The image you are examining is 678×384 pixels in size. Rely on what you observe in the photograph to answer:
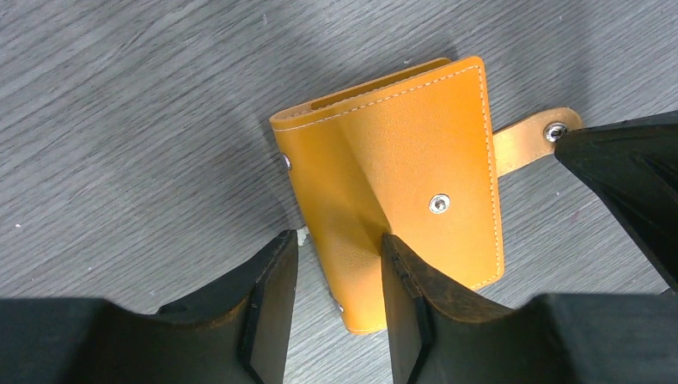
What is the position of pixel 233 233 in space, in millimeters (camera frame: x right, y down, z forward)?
(-42, 16, 147)

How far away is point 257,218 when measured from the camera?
148 millimetres

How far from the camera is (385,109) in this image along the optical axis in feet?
0.417

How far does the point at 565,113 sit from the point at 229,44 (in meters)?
0.149

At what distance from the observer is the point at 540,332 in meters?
0.035

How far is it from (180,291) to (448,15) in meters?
0.150

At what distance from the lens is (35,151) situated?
0.117 metres

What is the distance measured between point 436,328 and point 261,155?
9.6 cm

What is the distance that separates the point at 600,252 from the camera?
0.718 feet

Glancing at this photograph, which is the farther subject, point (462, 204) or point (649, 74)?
point (649, 74)

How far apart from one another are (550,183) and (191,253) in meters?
0.172

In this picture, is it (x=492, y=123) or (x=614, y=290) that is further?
(x=614, y=290)

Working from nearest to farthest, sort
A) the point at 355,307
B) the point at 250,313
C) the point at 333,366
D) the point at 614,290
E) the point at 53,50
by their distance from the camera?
the point at 250,313 → the point at 53,50 → the point at 355,307 → the point at 333,366 → the point at 614,290

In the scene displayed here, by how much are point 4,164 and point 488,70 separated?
17.5 cm

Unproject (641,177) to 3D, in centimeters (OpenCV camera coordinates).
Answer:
(11.0, -0.5, 13.2)

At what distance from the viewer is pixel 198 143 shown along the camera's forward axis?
130 millimetres

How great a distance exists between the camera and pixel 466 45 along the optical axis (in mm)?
144

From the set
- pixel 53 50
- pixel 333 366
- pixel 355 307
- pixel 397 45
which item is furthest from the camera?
pixel 333 366

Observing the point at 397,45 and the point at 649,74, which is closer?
the point at 397,45

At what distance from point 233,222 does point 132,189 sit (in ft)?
0.121

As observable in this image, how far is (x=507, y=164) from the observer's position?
0.171m

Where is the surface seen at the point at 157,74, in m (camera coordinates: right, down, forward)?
(-0.058, -0.038, 0.119)

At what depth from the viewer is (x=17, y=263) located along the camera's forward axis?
0.421 feet
